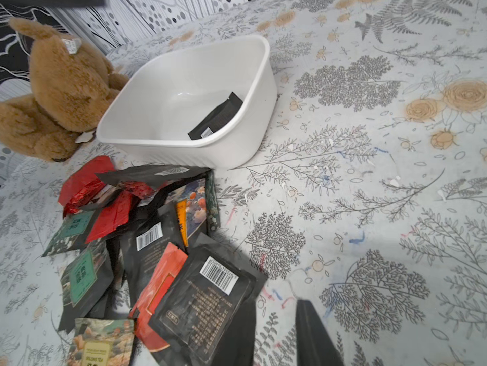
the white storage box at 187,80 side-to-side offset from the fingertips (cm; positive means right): -14.8
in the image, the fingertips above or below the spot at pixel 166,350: above
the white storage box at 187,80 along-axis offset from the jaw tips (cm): 34.0
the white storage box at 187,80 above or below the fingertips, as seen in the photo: above
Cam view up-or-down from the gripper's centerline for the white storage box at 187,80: up
